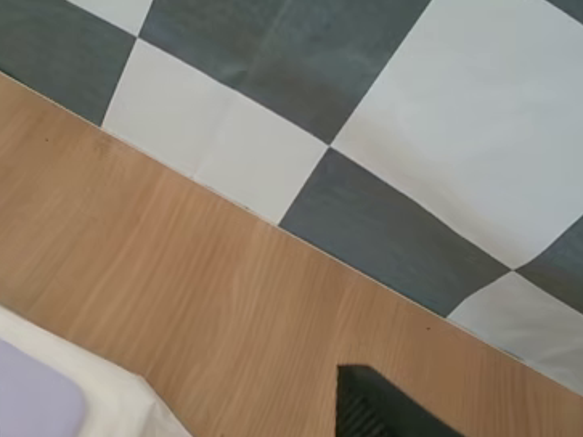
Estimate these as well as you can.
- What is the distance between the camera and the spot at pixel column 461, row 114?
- 39.8 cm.
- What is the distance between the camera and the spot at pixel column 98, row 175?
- 44.0 cm.
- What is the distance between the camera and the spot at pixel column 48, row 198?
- 41.1 cm.
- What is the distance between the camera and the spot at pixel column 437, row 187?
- 43.4 cm.
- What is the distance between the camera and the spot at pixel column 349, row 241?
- 48.7 cm.
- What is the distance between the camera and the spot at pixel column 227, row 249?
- 45.4 cm.
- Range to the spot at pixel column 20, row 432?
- 25.9 cm.
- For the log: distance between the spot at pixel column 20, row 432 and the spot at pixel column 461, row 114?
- 30.6 cm.
